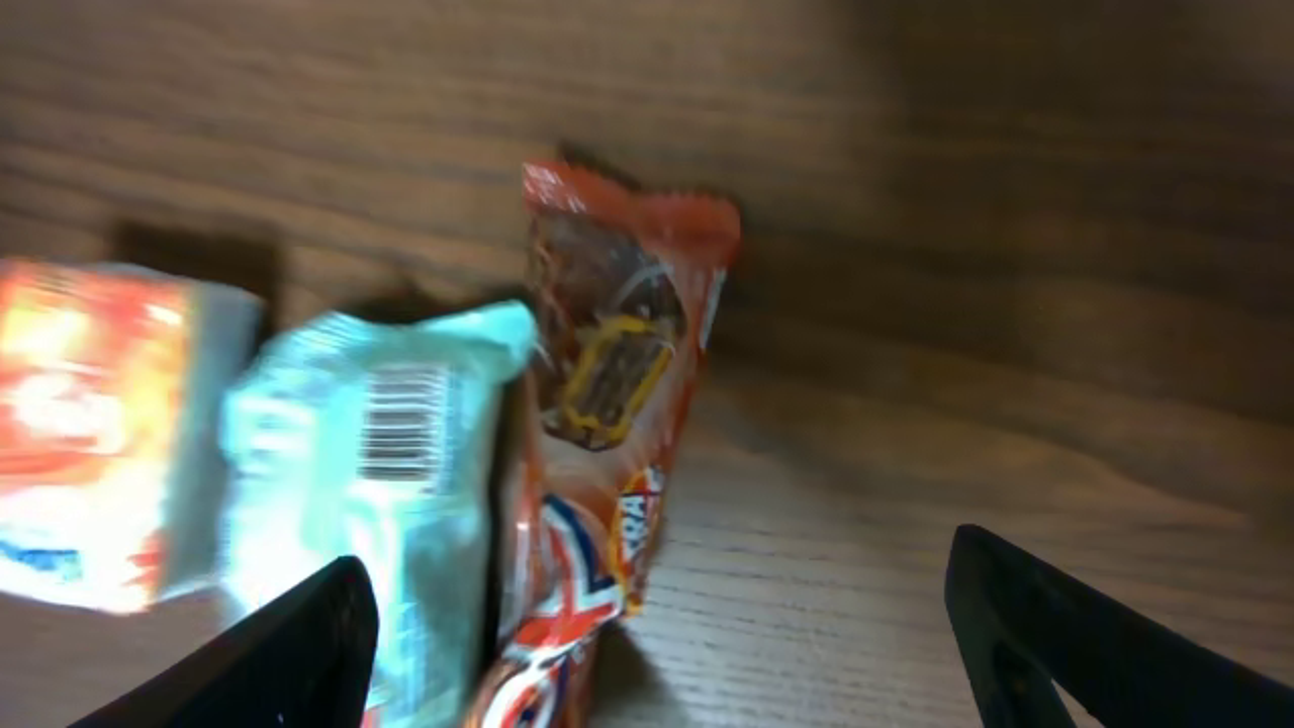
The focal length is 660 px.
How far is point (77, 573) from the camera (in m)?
0.138
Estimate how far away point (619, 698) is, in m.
0.157
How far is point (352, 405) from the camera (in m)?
0.128
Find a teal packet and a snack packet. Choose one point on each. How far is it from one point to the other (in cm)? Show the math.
Teal packet: pixel (360, 405), depth ~ 12.8 cm
Snack packet: pixel (124, 336), depth ~ 14.0 cm
Offset across the image ~ 5.9 cm
Depth offset = 14.0 - 12.8 = 1.2 cm
Distance = sqrt(offset across the image**2 + depth offset**2) = sqrt(5.9**2 + 1.2**2) = 6.0 cm
